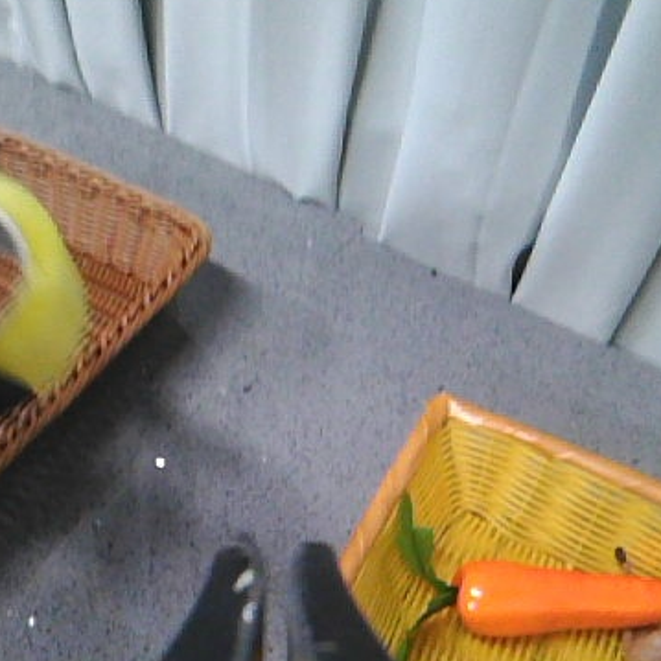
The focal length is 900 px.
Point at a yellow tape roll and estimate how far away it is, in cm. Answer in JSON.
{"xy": [30, 343], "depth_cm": 38.2}
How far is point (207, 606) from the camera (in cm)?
9.4
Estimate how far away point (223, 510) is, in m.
0.558
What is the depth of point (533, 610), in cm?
47.9
